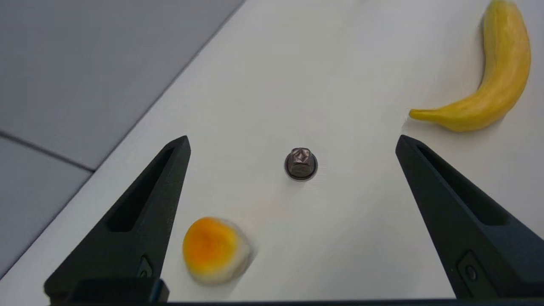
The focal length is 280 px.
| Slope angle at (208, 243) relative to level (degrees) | 6 |
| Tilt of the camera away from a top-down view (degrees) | 23 |
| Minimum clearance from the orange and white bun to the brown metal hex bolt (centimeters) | 8 |
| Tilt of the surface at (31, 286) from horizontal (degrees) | 0 |
